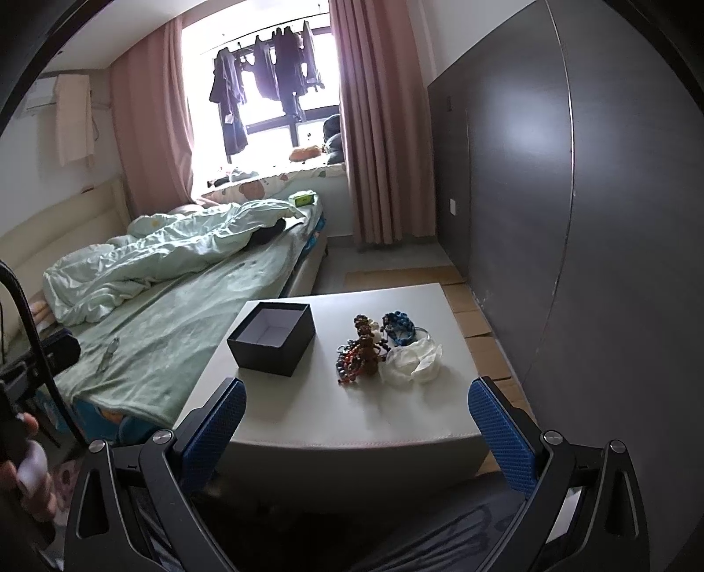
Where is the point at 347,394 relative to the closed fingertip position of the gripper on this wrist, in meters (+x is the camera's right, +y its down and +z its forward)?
(-0.012, 0.087, 0.221)

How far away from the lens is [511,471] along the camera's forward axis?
66 millimetres

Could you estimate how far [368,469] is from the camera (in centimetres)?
30.1

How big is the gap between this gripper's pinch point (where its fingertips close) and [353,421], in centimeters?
21.0

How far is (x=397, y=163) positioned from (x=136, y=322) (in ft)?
5.540

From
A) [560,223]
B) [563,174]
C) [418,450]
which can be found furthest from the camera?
[560,223]

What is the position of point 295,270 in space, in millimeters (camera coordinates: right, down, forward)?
(-263, -142, 1156)

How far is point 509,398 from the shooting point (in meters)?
0.751

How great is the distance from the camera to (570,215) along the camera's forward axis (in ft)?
1.552

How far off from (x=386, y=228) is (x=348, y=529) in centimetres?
173.6

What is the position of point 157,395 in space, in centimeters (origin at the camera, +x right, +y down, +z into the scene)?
(-34.4, 16.0, 35.8)

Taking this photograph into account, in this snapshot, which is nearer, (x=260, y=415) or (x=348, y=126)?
(x=260, y=415)

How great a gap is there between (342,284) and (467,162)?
964mm

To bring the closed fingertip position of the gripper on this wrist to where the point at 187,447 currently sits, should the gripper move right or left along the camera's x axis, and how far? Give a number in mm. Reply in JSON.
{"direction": "left", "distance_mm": 52}

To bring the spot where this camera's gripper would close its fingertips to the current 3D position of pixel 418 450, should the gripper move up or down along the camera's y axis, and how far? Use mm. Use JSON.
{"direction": "down", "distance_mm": 131}

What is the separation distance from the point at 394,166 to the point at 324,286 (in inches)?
35.85

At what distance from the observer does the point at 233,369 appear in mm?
412

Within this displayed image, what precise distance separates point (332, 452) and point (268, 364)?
17.2cm

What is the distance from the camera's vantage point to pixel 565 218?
49.3 centimetres

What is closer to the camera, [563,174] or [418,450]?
[418,450]

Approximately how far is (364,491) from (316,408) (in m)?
0.171

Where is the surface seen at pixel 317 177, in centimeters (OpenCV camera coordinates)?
(-27.4, -90.7, 179.6)

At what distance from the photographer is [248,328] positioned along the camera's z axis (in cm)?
44.3

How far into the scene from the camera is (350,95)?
135.3 centimetres

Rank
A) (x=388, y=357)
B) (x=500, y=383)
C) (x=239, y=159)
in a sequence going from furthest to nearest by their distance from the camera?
(x=239, y=159)
(x=500, y=383)
(x=388, y=357)

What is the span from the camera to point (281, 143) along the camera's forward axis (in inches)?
96.60
